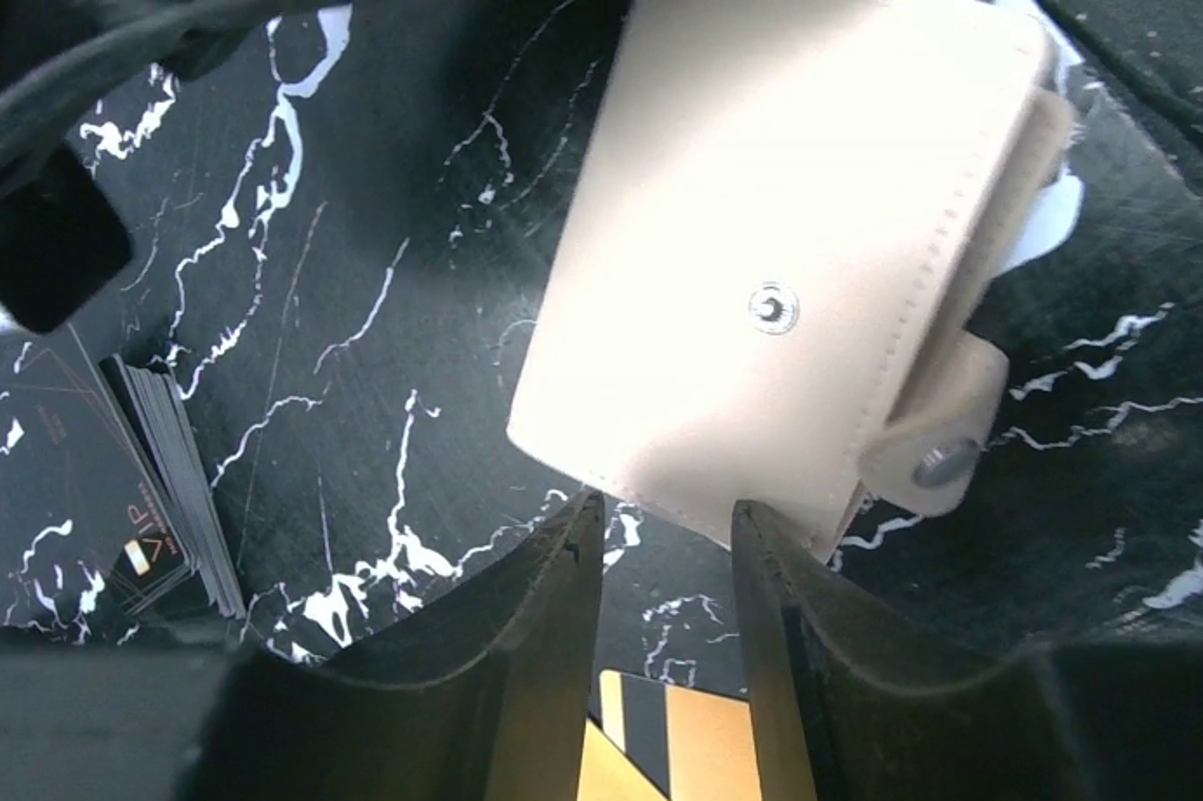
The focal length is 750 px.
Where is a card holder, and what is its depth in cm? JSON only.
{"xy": [795, 216], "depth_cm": 12.5}
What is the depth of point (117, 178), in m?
0.23
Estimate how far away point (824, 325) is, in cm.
12.7
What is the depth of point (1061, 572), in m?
0.14
